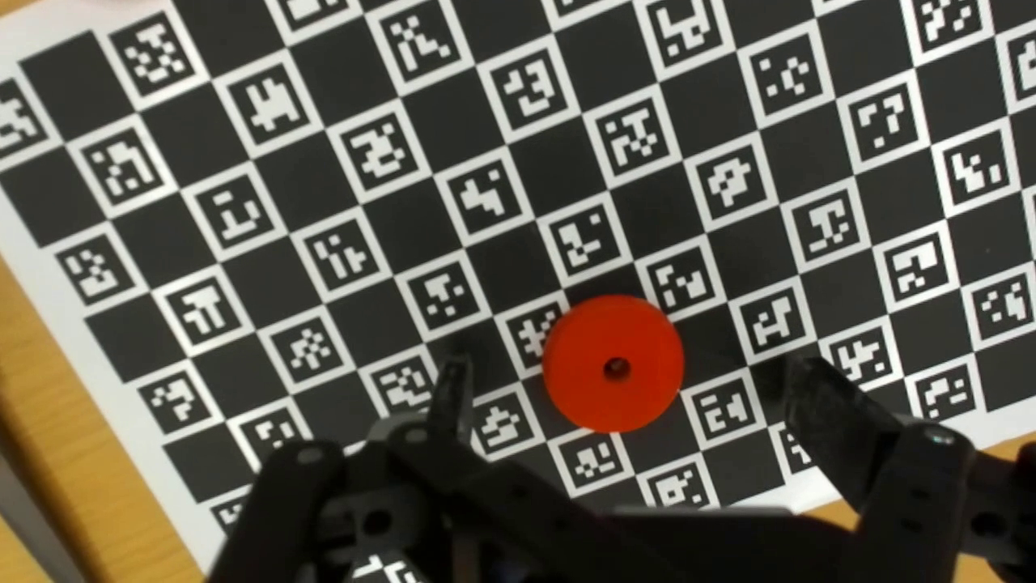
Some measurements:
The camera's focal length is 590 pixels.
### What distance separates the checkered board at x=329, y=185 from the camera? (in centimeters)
14.9 cm.

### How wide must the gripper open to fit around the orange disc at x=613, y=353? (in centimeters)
3.6 cm.

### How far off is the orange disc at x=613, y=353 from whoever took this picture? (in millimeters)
152 mm.

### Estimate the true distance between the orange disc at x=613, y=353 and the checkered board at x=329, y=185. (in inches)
3.3 in.

